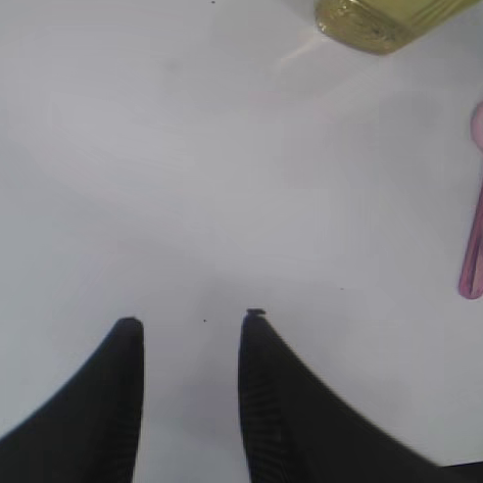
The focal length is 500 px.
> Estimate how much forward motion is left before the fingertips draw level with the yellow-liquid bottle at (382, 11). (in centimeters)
18.4cm.
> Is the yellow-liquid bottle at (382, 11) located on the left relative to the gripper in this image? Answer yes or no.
No.
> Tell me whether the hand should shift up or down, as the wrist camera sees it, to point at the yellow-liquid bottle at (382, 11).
Up.
